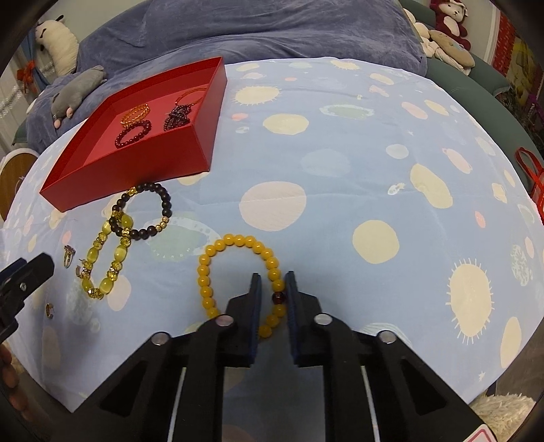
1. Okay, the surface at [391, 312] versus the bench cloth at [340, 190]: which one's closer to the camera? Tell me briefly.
Going with the surface at [391, 312].
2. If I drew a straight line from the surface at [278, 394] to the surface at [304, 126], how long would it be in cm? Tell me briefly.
It's about 22.9 cm.
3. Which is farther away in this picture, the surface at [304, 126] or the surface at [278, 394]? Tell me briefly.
The surface at [304, 126] is more distant.
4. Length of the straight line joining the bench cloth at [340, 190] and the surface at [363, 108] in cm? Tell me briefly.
They're about 15.3 cm apart.
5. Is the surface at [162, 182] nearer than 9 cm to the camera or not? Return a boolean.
false
